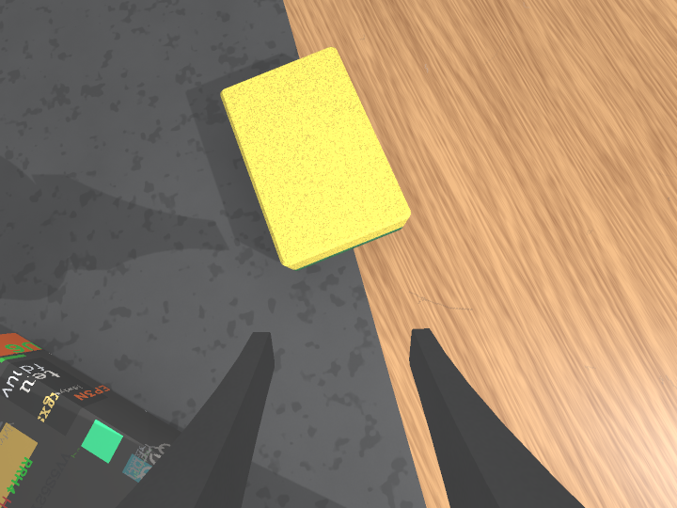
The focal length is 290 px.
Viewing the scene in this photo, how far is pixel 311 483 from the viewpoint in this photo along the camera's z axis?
0.158 meters

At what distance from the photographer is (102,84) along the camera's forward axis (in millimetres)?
206

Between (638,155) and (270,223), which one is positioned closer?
(270,223)

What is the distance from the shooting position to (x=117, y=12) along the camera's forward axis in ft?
0.705

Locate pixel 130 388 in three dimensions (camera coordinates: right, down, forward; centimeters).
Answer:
(-12.4, 8.0, 17.1)

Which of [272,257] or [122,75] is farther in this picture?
[122,75]

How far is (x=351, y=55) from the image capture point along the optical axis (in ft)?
0.650

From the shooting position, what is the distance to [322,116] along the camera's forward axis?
0.161m

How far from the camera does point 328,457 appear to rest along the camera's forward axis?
159 millimetres

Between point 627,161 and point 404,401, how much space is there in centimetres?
19.8

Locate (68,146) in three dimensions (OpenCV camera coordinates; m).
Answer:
(-0.188, -0.075, 0.200)

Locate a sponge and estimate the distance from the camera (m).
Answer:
(314, 160), 0.157 m

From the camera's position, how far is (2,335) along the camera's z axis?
0.173 meters

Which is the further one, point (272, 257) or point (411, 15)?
point (411, 15)

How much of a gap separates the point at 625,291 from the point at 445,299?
101 millimetres

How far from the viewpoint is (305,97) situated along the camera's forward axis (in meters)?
0.163

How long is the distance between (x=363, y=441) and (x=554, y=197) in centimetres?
18.2

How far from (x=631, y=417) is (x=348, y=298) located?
164 millimetres
